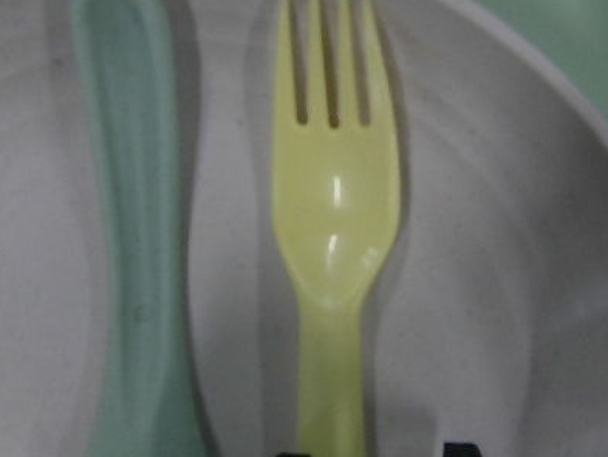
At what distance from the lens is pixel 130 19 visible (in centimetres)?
12.8

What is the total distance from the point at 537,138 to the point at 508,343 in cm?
4.7

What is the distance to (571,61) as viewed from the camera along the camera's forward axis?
14.3 centimetres

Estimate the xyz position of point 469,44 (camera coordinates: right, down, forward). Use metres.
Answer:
(0.028, -0.032, 0.122)

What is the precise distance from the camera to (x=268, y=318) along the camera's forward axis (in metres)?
0.152

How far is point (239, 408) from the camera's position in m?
0.157

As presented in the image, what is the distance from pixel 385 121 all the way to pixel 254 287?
44 millimetres

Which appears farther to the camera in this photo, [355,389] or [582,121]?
[355,389]

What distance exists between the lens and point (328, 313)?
14.4cm

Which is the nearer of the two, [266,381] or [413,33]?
[413,33]

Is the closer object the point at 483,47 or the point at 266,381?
the point at 483,47

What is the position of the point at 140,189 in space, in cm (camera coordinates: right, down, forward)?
(-3.2, -0.8, 14.0)

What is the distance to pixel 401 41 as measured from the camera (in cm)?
12.9

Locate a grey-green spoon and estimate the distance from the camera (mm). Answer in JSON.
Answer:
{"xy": [136, 245], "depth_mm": 143}

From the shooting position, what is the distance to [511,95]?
126 mm

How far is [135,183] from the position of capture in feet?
0.457

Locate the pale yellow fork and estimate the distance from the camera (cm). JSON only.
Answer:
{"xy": [338, 213], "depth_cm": 13.9}
